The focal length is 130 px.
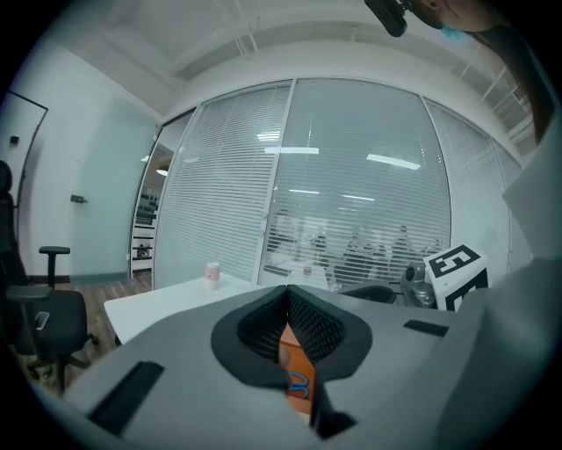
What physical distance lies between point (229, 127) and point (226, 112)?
0.832ft

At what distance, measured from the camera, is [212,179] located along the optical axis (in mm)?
855

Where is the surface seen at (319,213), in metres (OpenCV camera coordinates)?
(0.186, -0.054, 0.654)

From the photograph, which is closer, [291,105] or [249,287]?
[249,287]

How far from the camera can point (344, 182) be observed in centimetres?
63.8

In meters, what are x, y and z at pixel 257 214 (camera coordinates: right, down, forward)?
(-0.137, -0.050, 0.728)

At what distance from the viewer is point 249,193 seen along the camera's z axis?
0.760 meters

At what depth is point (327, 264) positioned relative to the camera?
0.614 meters

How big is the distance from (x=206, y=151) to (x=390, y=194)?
1303mm

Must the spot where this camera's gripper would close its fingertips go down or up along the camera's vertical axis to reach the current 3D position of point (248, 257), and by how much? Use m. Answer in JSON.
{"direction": "down", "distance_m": 0.137}

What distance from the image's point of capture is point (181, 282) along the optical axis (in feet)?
2.716

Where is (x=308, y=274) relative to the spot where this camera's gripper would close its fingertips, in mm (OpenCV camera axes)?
(123, 201, 520)

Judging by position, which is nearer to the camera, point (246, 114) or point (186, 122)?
point (246, 114)

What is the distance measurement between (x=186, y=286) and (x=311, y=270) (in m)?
0.572

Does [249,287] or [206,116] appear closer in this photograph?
[249,287]

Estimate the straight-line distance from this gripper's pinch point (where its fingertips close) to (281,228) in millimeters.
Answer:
580

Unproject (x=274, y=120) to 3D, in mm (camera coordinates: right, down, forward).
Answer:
(-56, -727, 797)

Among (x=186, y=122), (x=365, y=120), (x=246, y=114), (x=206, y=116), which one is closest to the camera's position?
(x=365, y=120)

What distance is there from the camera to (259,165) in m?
0.771

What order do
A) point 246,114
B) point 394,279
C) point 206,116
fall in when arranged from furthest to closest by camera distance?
point 206,116 → point 246,114 → point 394,279

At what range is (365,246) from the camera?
22.83 inches

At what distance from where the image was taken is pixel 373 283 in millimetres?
152

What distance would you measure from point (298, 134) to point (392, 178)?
604 mm

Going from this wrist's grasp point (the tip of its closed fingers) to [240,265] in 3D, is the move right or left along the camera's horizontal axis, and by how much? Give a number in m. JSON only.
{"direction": "left", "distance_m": 0.248}

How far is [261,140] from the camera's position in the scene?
2.619ft

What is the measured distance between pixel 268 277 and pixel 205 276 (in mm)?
312

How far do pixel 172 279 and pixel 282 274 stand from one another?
0.938m
